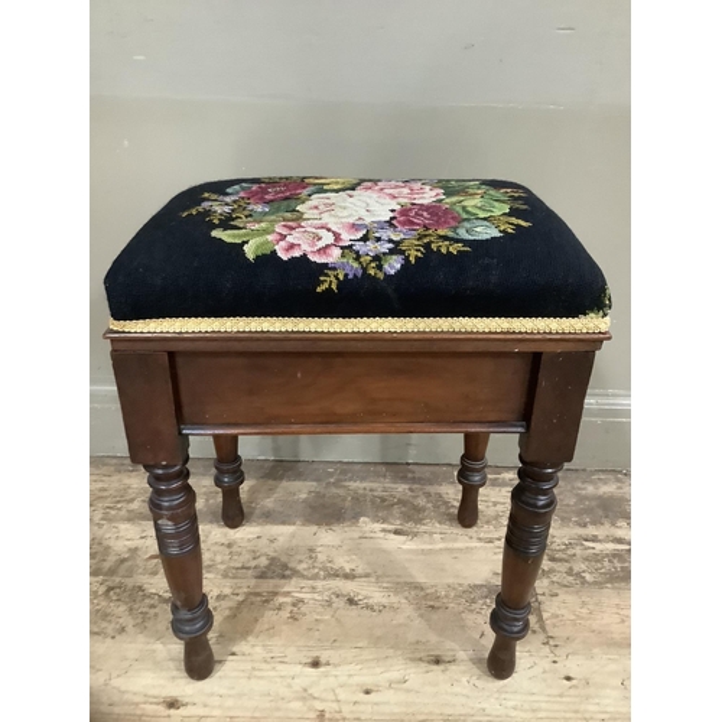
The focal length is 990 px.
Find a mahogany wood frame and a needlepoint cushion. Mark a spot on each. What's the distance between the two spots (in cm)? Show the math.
Mahogany wood frame: pixel (353, 405), depth ≈ 98.3 cm
Needlepoint cushion: pixel (357, 259), depth ≈ 92.2 cm
Offset in the image plane ≈ 13.8 cm
Depth offset = 98.3 - 92.2 = 6.1 cm
Straight-line distance = sqrt(offset in the image plane^2 + depth offset^2) = sqrt(13.8^2 + 6.1^2) = 15.1 cm
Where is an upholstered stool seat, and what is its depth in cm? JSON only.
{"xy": [353, 345], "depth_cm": 93.8}
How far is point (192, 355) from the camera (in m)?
0.954
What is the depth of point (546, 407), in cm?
97.5
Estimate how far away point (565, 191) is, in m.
1.397
